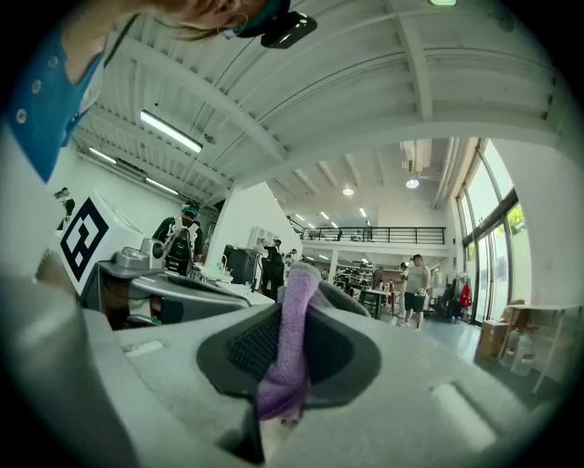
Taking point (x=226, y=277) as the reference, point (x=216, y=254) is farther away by 2 ft.
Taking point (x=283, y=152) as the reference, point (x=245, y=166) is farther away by 2 ft.
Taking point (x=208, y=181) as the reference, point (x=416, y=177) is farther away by 4 ft.
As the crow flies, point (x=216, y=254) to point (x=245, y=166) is 6 ft.
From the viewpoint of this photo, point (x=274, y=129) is 5 ft away.
